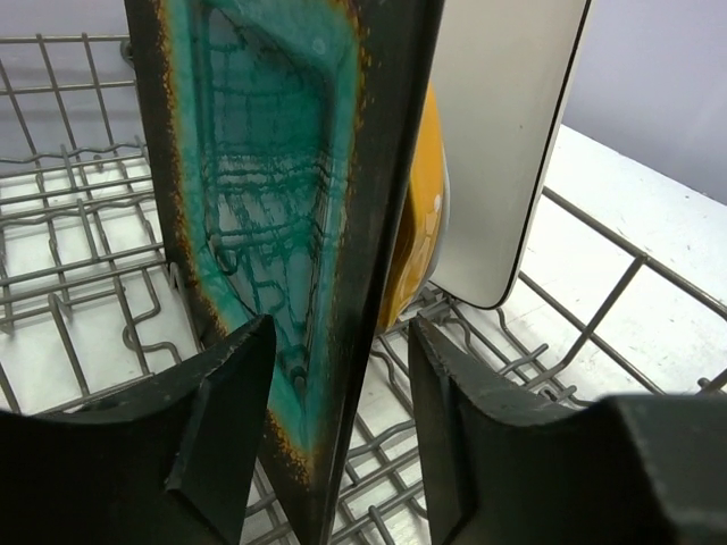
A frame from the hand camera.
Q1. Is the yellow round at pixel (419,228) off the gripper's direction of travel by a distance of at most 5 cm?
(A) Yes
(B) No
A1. (A) Yes

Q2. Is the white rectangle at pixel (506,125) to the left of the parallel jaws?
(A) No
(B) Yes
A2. (A) No

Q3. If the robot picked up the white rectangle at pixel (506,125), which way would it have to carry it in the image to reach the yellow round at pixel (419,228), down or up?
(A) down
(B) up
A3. (A) down

